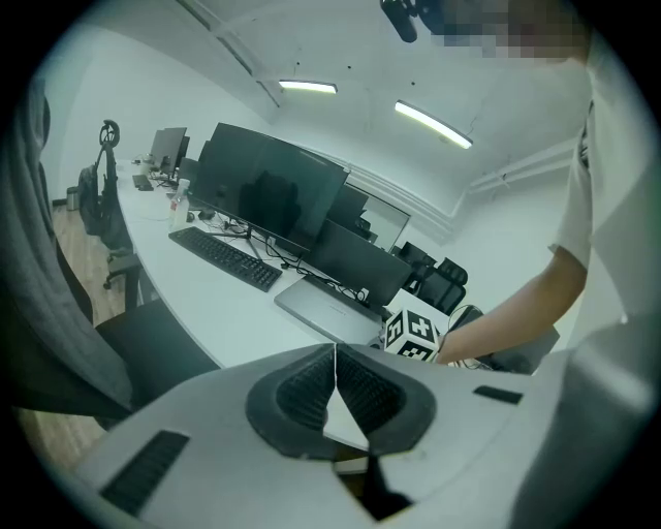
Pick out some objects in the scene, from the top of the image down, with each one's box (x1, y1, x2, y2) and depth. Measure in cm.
1. black computer monitor: [191, 123, 346, 251]; 56.1 cm
2. black computer monitor: [327, 184, 368, 230]; 84.5 cm
3. black computer monitor: [304, 220, 411, 306]; 72.3 cm
4. black keyboard: [169, 227, 282, 292]; 49.6 cm
5. black computer monitor: [399, 242, 429, 267]; 320.3 cm
6. black office chair: [417, 269, 466, 316]; 134.5 cm
7. silver laptop: [274, 276, 382, 345]; 49.5 cm
8. black white marker cube: [384, 309, 439, 362]; 20.1 cm

